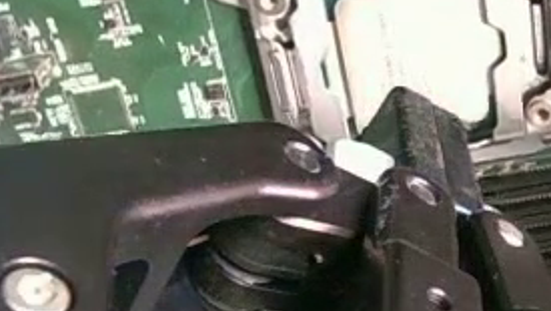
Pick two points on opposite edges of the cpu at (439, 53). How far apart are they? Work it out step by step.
True size ≈ 4.5 cm
Edges: (343, 70), (501, 43)
Size in the image = √((501 - 343)² + (70 - 43)²) = 160 px
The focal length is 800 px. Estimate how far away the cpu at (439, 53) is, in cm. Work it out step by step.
Distance from the camera = focal length · true size / size in the image = 800 · 4.5 / 160 = 22.5 cm
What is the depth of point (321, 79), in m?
0.228
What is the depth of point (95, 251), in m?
0.077
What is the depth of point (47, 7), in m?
0.225
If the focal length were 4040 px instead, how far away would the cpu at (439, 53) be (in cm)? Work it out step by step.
Distance from the camera = focal length · true size / size in the image = 4040 · 4.5 / 160 = 113.6 cm
